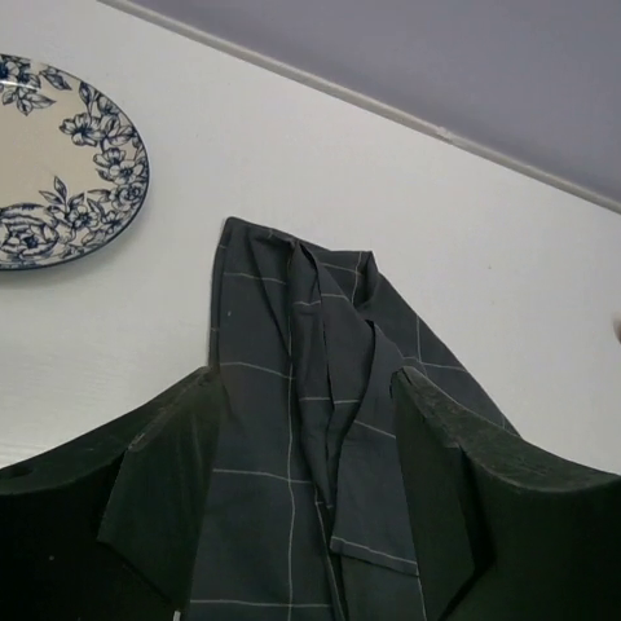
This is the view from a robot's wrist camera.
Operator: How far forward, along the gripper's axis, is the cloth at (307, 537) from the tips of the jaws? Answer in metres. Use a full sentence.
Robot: The fingertips would draw even with the cloth at (307, 537) after a forward move of 0.031 metres.
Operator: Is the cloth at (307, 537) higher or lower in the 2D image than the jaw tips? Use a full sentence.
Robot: In the 2D image, the cloth at (307, 537) appears lower than the jaw tips.
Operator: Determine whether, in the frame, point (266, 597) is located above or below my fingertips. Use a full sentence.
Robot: Point (266, 597) appears below the fingertips in the frame.
